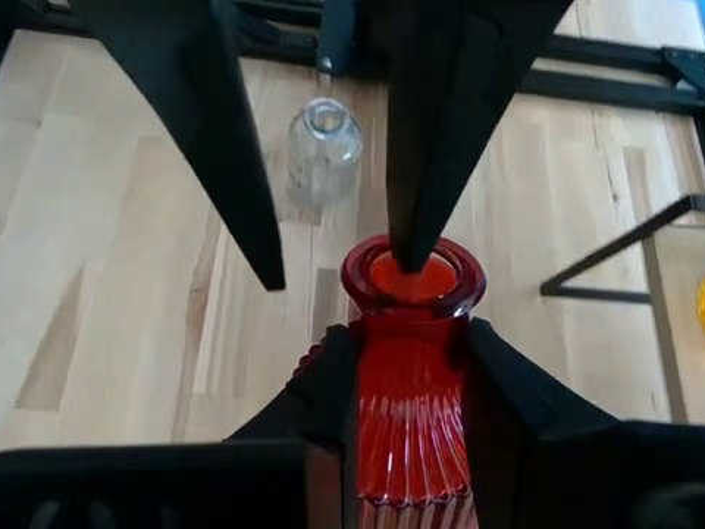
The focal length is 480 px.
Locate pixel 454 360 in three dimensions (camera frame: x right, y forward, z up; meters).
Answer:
(0.018, 0.085, -0.017)

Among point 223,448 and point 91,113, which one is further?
point 91,113

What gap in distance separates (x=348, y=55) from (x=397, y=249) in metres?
0.428

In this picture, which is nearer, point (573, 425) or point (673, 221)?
point (573, 425)

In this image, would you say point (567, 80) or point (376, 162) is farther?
point (567, 80)

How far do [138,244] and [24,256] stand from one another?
0.090 metres

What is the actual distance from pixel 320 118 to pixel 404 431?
301 mm

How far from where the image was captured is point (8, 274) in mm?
385

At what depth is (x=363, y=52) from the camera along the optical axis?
1.583 ft

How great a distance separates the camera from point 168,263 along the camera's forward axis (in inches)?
15.86

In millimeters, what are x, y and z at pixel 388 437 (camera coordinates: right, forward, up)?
(8, 100, -36)

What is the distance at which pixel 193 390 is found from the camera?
369 mm

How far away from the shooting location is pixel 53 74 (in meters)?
0.457

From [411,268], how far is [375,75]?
43.8 centimetres

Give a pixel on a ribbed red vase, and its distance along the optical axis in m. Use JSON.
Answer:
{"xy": [397, 419], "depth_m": 0.100}

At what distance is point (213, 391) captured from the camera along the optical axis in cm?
37.0

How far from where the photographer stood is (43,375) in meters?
0.360

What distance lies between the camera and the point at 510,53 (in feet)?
0.233
